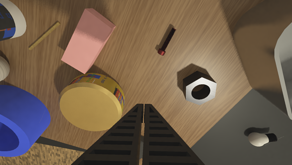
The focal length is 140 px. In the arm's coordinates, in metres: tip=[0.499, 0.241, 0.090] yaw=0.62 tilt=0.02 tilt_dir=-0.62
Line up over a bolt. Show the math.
Bolt: pixel (166, 42)
Going straight down, the gripper lands at: (146, 66)
Gap right in the picture ≈ 0.025 m
Gap up in the picture ≈ 0.034 m
Picture right, in the arm's axes = (cos(yaw), sin(yaw)) = (cos(0.62), sin(0.62)) = (0.814, 0.581)
Picture up, in the arm's axes = (-sin(yaw), cos(yaw)) = (-0.581, 0.814)
Move = gap right · picture right + gap up · picture up = 0.025 · (0.814, 0.581) + 0.034 · (-0.581, 0.814) = (0.001, 0.042) m
Target = tip + move = (0.499, 0.241) + (0.001, 0.042) = (0.500, 0.283) m
Length of the move = √(0.001² + 0.042²) = 0.042 m
Lined up before moving (within 0.02 m)? 0.042 ≥ 0.02, so no
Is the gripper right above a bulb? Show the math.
Bulb: pixel (261, 138)
Going straight down, the gripper lands at: (146, 66)
Gap right in the picture ≈ 0.192 m
Gap up in the picture ≈ -0.121 m
Picture right, in the arm's axes = (cos(yaw), sin(yaw)) = (cos(0.62), sin(0.62)) = (0.814, 0.581)
Picture up, in the arm's axes = (-sin(yaw), cos(yaw)) = (-0.581, 0.814)
Move = gap right · picture right + gap up · picture up = 0.192 · (0.814, 0.581) + (-0.121) · (-0.581, 0.814) = (0.227, 0.013) m
Target = tip + move = (0.499, 0.241) + (0.227, 0.013) = (0.726, 0.254) m
Length of the move = √(0.227² + 0.013²) = 0.227 m
Lined up (within 0.02 m)? 0.227 ≥ 0.02, so no
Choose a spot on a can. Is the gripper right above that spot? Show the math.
Can: pixel (92, 102)
Going straight down, the gripper lands at: (146, 66)
Gap right in the picture ≈ -0.068 m
Gap up in the picture ≈ -0.035 m
Picture right, in the arm's axes = (cos(yaw), sin(yaw)) = (cos(0.62), sin(0.62)) = (0.814, 0.581)
Picture up, in the arm's axes = (-sin(yaw), cos(yaw)) = (-0.581, 0.814)
Move = gap right · picture right + gap up · picture up = -0.068 · (0.814, 0.581) + (-0.035) · (-0.581, 0.814) = (-0.035, -0.068) m
Target = tip + move = (0.499, 0.241) + (-0.035, -0.068) = (0.464, 0.173) m
Length of the move = √((-0.035)² + (-0.068)²) = 0.076 m
Lined up (within 0.02 m)? 0.076 ≥ 0.02, so no
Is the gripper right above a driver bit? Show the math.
Driver bit: pixel (44, 36)
Going straight down, the gripper lands at: (146, 66)
Gap right in the picture ≈ -0.124 m
Gap up in the picture ≈ 0.040 m
Picture right, in the arm's axes = (cos(yaw), sin(yaw)) = (cos(0.62), sin(0.62)) = (0.814, 0.581)
Picture up, in the arm's axes = (-sin(yaw), cos(yaw)) = (-0.581, 0.814)
Move = gap right · picture right + gap up · picture up = -0.124 · (0.814, 0.581) + 0.040 · (-0.581, 0.814) = (-0.124, -0.039) m
Target = tip + move = (0.499, 0.241) + (-0.124, -0.039) = (0.375, 0.202) m
Length of the move = √((-0.124)² + (-0.039)²) = 0.130 m
Lined up (within 0.02 m)? 0.130 ≥ 0.02, so no
